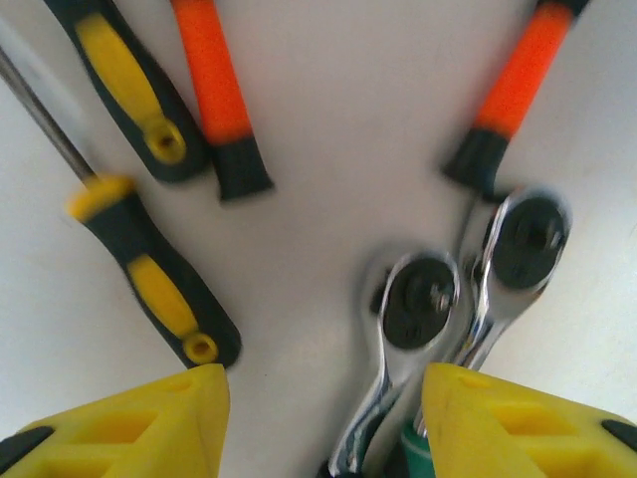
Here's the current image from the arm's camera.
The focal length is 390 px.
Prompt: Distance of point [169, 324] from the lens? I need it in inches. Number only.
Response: 4.0

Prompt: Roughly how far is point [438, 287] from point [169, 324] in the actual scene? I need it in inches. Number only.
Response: 2.9

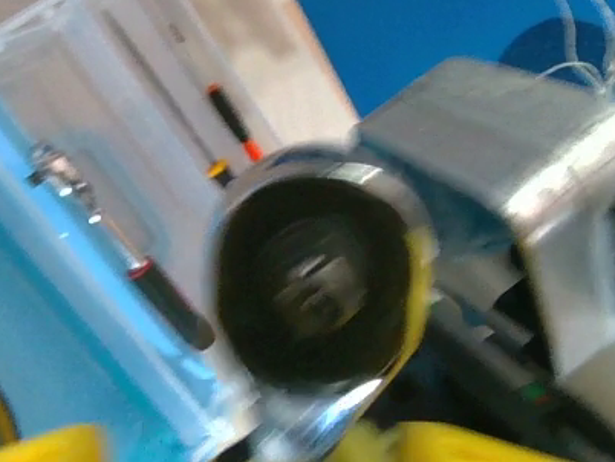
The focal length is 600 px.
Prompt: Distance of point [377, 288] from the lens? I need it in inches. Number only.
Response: 3.2

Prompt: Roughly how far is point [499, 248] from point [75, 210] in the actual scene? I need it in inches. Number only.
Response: 10.0

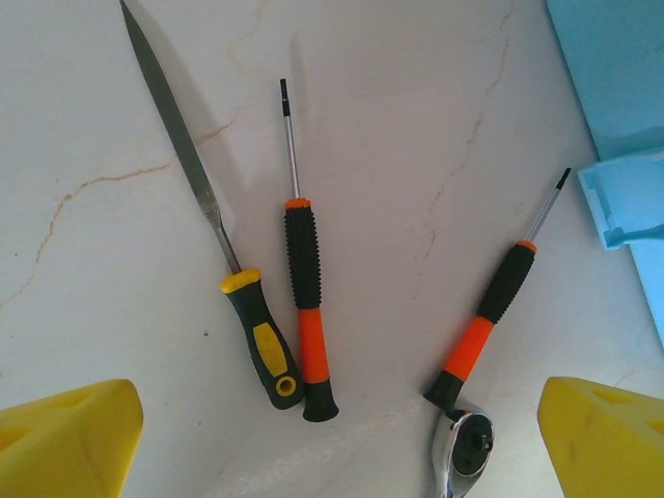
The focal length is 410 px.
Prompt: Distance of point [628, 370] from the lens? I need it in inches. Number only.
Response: 9.7

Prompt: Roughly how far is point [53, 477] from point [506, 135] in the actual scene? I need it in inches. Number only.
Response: 8.7

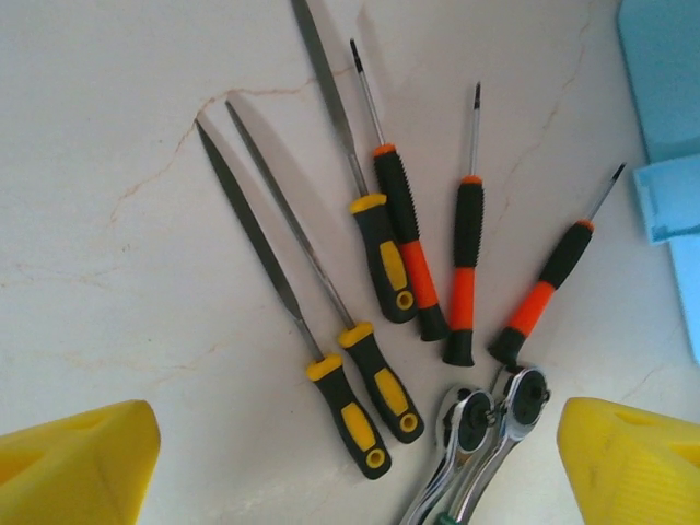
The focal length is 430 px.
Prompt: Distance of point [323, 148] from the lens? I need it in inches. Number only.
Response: 7.7

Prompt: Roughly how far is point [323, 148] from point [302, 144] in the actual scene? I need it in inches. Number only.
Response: 0.4

